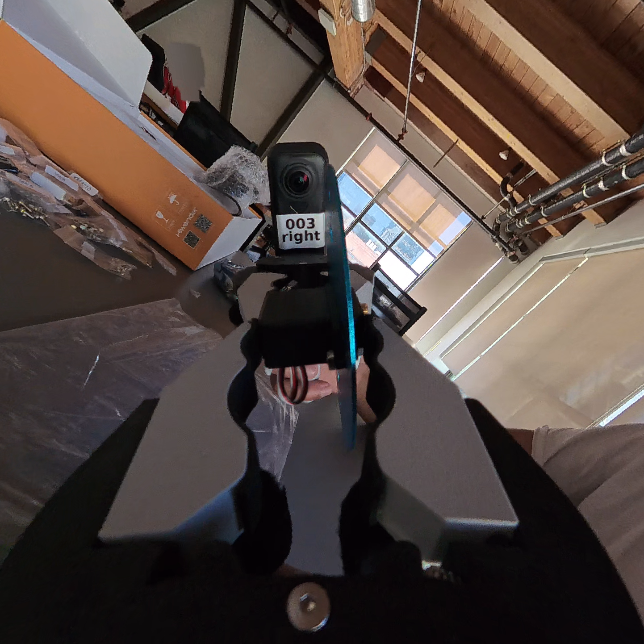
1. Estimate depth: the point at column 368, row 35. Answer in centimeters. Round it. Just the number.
533
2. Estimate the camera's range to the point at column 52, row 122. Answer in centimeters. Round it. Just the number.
41
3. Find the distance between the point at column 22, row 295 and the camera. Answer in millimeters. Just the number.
216
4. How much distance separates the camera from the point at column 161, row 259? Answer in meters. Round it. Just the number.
0.40
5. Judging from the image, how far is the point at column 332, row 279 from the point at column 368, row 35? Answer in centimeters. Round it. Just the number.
647
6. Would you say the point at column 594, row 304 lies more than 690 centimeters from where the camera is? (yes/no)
No.
